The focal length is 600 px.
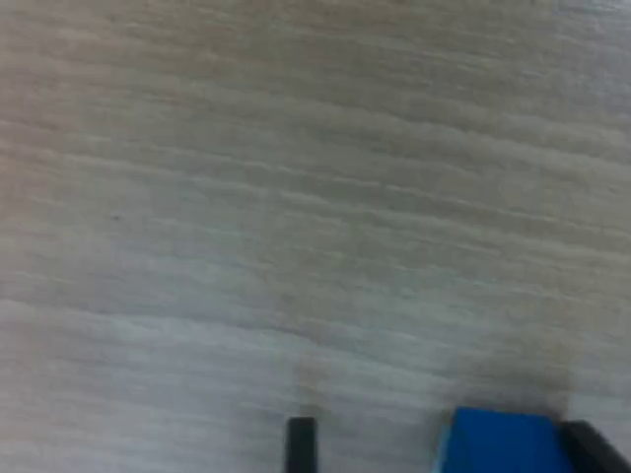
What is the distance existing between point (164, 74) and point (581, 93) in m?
0.090

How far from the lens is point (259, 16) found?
0.128m

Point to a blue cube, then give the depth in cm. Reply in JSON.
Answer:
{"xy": [502, 439], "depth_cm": 15.0}

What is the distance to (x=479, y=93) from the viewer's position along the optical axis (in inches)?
5.15

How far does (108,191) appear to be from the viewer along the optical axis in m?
0.144

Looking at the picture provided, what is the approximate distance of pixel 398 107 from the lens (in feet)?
0.436

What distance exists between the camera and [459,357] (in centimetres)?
15.5

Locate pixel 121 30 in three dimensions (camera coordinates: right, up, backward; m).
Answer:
(-0.041, 0.045, -0.130)

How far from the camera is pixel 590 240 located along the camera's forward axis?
0.142 metres

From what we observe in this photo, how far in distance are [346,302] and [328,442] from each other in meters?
0.044

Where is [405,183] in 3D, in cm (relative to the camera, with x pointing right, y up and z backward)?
(2.1, 1.3, -13.9)

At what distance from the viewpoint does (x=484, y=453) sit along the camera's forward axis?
0.146m

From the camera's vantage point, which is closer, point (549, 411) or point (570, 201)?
point (570, 201)

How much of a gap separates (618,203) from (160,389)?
124 mm

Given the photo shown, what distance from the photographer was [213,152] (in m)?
0.139

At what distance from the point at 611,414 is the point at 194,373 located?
11.0 cm

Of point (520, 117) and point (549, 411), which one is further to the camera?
point (549, 411)
